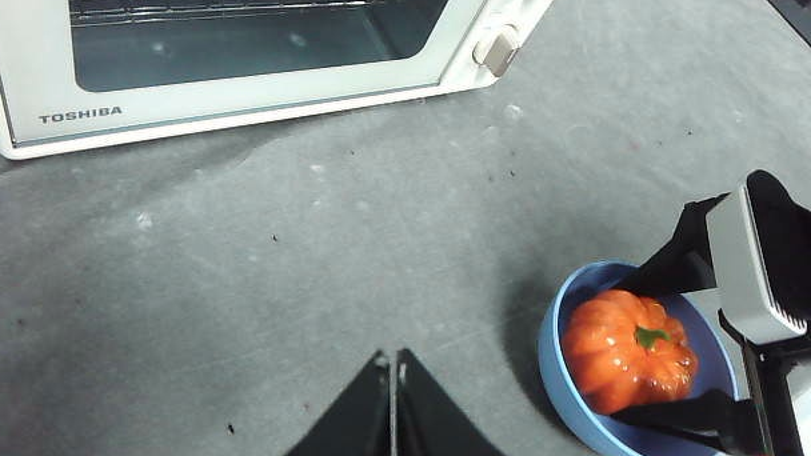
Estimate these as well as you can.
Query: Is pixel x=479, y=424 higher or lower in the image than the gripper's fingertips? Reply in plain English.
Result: Pixel x=479, y=424 is lower in the image.
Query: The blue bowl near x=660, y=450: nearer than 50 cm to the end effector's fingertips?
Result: Yes
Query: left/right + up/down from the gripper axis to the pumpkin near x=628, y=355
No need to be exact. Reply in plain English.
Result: Aligning the claw with the pumpkin near x=628, y=355 in the gripper's frame takes 0.14 m right and 0.14 m down.
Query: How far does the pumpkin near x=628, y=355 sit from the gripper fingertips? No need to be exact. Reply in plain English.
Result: The gap between the jaw tips and the pumpkin near x=628, y=355 is about 0.29 m.
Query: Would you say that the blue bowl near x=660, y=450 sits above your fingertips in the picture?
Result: No.
